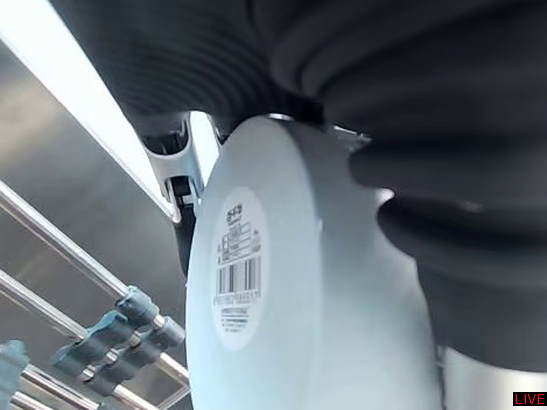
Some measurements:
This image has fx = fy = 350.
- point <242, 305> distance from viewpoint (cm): 9
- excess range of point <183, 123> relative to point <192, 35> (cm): 5
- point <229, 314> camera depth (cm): 9
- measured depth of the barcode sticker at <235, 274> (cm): 9
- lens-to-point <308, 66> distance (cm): 6
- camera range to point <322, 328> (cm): 6
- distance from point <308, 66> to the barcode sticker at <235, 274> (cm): 5
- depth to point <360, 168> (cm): 6
